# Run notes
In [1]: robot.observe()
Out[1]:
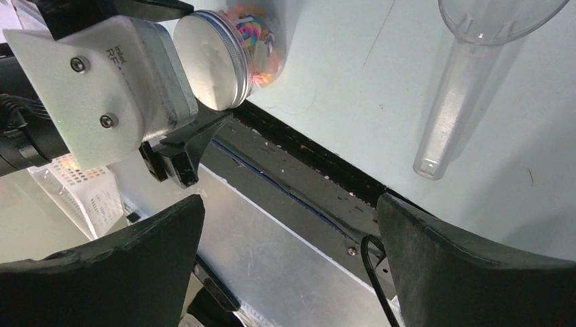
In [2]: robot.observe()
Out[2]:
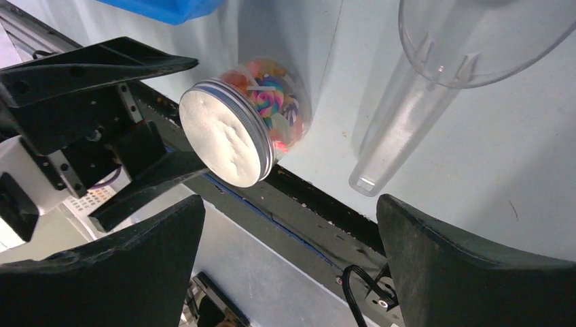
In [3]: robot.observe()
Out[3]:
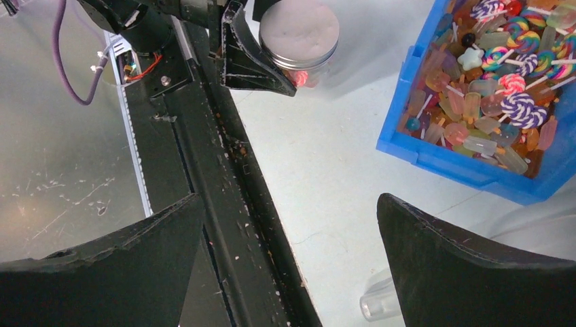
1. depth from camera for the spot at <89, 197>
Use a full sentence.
From the viewpoint of this photo, the spot at <89, 197> is 0.401 meters away.
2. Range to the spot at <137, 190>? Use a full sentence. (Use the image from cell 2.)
Seen from the camera, the spot at <137, 190> lies at a depth of 0.260 meters.
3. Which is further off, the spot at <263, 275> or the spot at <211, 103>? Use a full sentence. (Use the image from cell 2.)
In terms of distance to the camera, between the spot at <263, 275> and the spot at <211, 103> the larger belongs to the spot at <263, 275>.
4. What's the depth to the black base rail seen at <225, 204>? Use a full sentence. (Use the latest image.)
Looking through the camera, the black base rail seen at <225, 204> is about 0.362 meters away.
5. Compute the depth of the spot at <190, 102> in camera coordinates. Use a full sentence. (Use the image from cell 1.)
The spot at <190, 102> appears at a camera distance of 0.189 meters.
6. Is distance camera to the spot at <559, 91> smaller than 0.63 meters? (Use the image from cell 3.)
yes
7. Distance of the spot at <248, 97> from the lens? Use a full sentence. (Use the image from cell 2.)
Measured from the camera, the spot at <248, 97> is 0.193 meters away.
